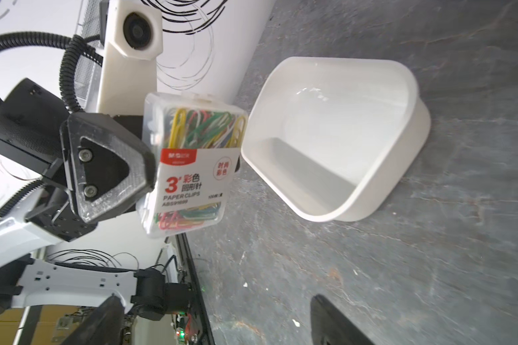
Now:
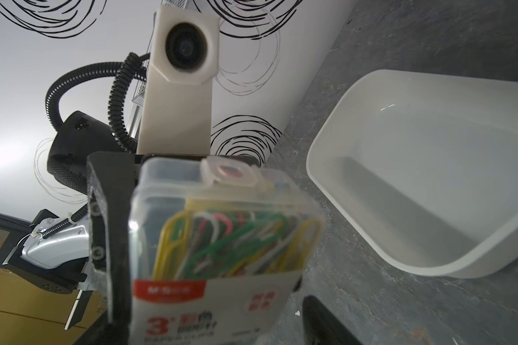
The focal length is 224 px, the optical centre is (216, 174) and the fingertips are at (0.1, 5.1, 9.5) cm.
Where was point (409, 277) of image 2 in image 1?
[323, 229]
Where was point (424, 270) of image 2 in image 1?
[326, 216]
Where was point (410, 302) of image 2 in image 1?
[325, 250]
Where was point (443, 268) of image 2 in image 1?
[338, 210]
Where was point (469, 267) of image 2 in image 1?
[354, 205]
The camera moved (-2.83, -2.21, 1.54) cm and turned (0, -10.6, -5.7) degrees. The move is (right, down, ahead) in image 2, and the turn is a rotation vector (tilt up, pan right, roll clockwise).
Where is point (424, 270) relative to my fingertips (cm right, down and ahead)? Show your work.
Same point in image 1: (326, 216)
Lens distortion: small
Without the rotation = (326, 216) rotated by (0, 10.6, 5.7) degrees = (378, 235)
Parallax in x = 378 − 424 = -46 px
Pixels from centre = 378 − 216 = 162 px
Depth = (focal length × move right − pixels from centre × move ahead) / parallax = (224 × (-2.83) − 162 × 1.54) / (-46) = (-633.92 − 249.48) / (-46) = -883.4 / (-46) = 19.2 cm
Right of the camera ≈ 17.8 cm
Down from the camera ≈ 7.7 cm
Offset = (right, down, depth) − fingertips = (17.8, 7.7, 19.2) − (0.1, 5.1, 9.5) = (17.7, 2.6, 9.7) cm
Is that point where the fingertips would close? no
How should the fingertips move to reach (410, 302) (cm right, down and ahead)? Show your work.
Same point in image 1: (325, 250)
Lens distortion: small
Without the rotation = (325, 250) rotated by (0, 10.6, 5.7) degrees = (372, 273)
Parallax in x = 372 − 410 = -38 px
Pixels from centre = 372 − 216 = 156 px
Depth = (focal length × move right − pixels from centre × move ahead) / parallax = (224 × (-2.83) − 156 × 1.54) / (-38) = (-633.92 − 240.24) / (-38) = -874.16 / (-38) = 23.0 cm
Right of the camera ≈ 19.9 cm
Down from the camera ≈ 12.3 cm
Offset = (right, down, depth) − fingertips = (19.9, 12.3, 23.0) − (0.1, 5.1, 9.5) = (19.8, 7.2, 13.5) cm
Is that point where the fingertips would close? no
